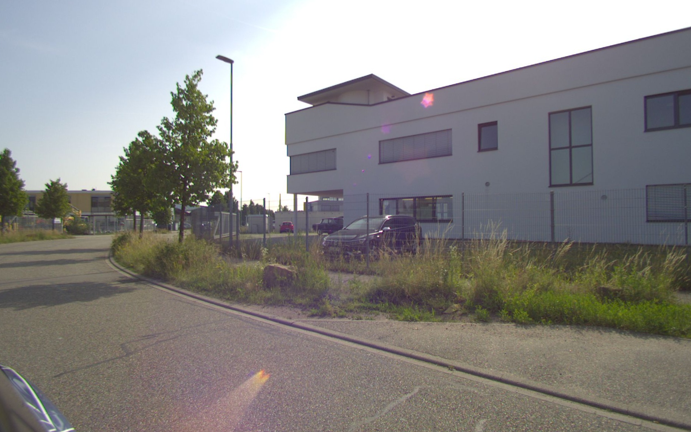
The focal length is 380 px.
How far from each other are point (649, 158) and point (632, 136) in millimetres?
1138

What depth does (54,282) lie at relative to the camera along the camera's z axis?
30.5 feet

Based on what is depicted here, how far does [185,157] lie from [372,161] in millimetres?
17019

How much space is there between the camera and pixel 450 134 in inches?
890

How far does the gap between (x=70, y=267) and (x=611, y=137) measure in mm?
22976

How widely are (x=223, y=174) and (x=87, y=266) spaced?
699cm

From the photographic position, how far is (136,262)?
458 inches

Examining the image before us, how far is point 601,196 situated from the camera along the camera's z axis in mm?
17898

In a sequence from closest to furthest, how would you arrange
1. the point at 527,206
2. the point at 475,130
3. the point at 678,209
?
the point at 678,209
the point at 527,206
the point at 475,130

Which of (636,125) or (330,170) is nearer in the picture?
(636,125)

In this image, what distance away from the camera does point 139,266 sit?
993 cm

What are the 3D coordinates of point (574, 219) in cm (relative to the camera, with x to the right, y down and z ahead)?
(1101, 17, 1852)

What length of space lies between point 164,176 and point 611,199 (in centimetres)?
1869

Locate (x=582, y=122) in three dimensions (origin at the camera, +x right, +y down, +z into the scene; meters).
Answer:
(12.26, -4.71, 19.85)

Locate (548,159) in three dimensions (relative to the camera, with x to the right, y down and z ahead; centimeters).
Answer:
(1022, -275, 1926)

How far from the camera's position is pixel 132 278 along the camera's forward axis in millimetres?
10105

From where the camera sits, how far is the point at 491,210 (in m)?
21.0

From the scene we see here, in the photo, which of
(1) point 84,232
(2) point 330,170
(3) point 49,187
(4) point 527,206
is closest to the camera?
(4) point 527,206

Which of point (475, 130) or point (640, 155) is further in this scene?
point (475, 130)

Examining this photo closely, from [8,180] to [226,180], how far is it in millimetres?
25681

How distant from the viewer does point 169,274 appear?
30.8ft

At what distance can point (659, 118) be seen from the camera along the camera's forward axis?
68.8 ft

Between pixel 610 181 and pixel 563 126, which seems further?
pixel 563 126
